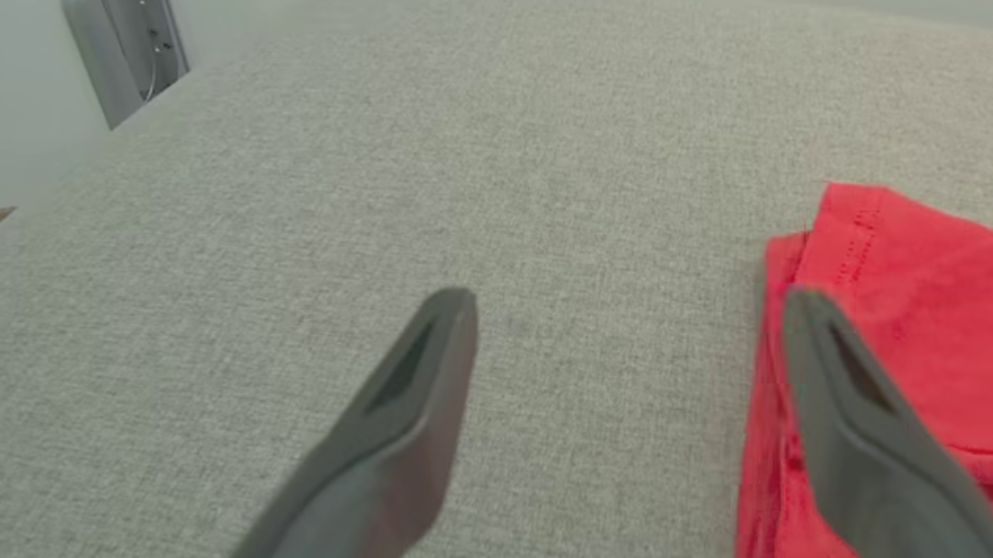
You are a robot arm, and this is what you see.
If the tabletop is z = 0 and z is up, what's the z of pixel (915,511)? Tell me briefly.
Its height is 107mm.

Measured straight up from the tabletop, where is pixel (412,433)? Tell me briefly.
Its height is 105mm.

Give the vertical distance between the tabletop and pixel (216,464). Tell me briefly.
It's 0mm up.

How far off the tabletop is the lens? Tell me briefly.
It's 172mm up.

